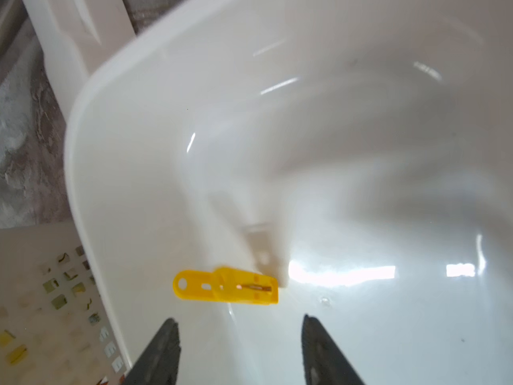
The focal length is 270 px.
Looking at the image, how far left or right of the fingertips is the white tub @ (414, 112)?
It comes to 6.5 centimeters right.
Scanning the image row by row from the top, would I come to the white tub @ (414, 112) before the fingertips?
Yes.
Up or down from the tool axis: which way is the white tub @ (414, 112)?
You'd move up.
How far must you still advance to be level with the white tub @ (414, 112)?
It's 4.1 centimeters.
